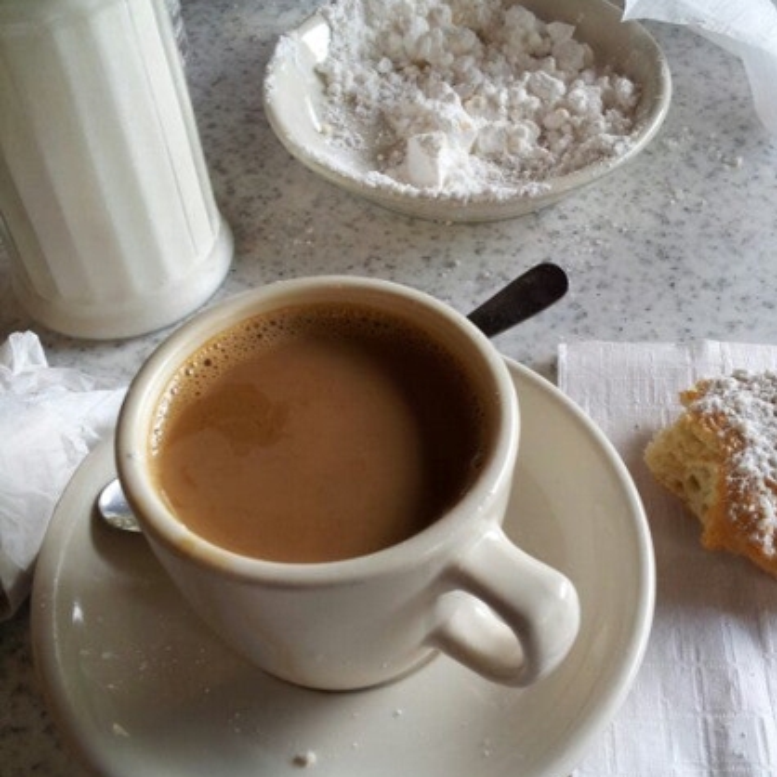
Q1. How wide is the white ceramic coffee cup at (378, 586) from the gripper's point of view?
a: 3 inches
b: 1 inch
A1. a

Q2. The metal spoon at (484, 318) or the white ceramic coffee cup at (378, 586), which one's closer?
a: the white ceramic coffee cup
b: the metal spoon
A2. a

Q3. The cup handle at (506, 614) from the white ceramic coffee cup at (378, 586), distance?
a: 1 inch
b: 2 inches
A3. a

